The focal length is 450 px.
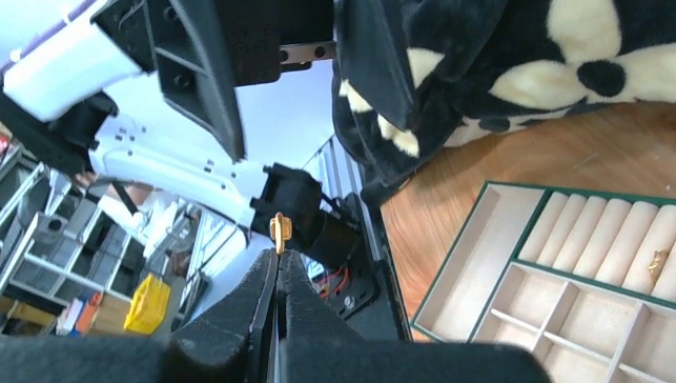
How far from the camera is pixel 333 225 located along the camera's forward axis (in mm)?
556

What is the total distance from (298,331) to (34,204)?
2.535ft

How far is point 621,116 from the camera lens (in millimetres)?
393

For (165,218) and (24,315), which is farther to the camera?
(24,315)

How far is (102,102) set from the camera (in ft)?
1.590

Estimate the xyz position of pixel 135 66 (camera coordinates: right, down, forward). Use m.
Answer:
(-0.163, -0.100, 0.350)

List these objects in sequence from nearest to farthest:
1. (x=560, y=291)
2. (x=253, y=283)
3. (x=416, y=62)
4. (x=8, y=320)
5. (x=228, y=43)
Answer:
(x=253, y=283), (x=228, y=43), (x=560, y=291), (x=416, y=62), (x=8, y=320)

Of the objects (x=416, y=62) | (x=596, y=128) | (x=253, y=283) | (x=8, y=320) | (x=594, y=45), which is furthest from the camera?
(x=8, y=320)

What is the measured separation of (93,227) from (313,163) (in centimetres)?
405.7

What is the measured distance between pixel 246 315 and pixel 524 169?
40.9 cm

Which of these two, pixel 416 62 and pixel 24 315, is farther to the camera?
pixel 24 315

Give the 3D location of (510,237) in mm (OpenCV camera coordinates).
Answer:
(149, 40, 406)

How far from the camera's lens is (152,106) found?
0.766 m

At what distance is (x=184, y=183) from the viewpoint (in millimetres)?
492

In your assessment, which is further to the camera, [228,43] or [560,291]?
[560,291]

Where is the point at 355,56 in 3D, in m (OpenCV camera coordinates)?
(0.008, -0.061, 0.208)

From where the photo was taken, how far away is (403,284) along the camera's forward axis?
0.488 metres

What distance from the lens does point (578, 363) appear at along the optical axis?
1.012ft

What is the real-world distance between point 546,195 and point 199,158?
1.152ft

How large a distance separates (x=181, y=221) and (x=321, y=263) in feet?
3.278

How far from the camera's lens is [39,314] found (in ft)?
13.249

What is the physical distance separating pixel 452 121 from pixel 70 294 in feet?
14.797

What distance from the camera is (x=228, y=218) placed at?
51.3 cm
